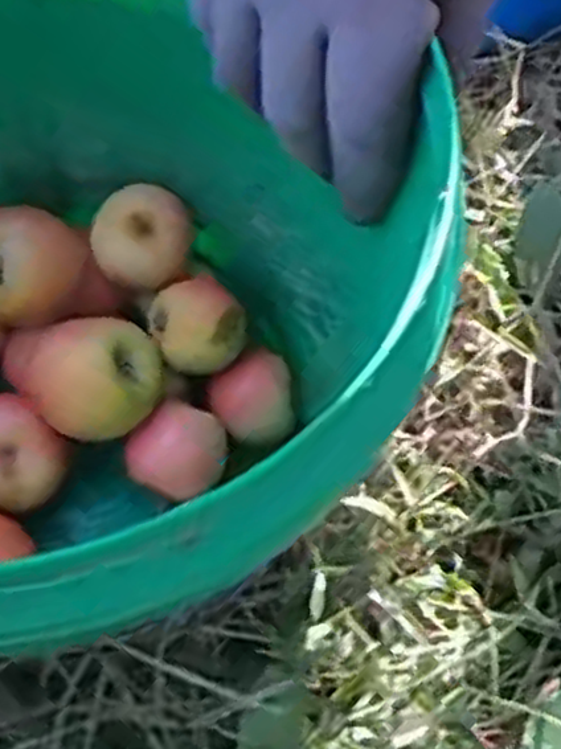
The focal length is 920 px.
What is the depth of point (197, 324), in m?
0.427
